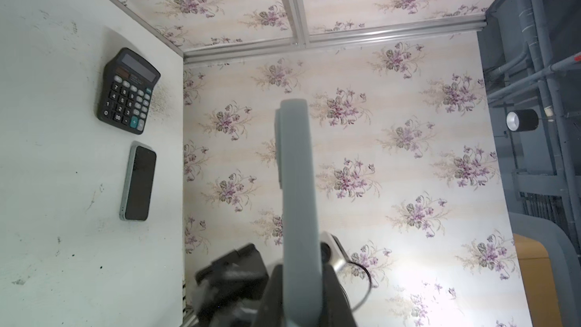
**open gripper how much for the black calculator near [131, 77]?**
approx. 10.5 cm

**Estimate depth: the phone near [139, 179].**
approx. 58.3 cm

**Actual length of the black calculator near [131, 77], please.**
approx. 14.8 cm

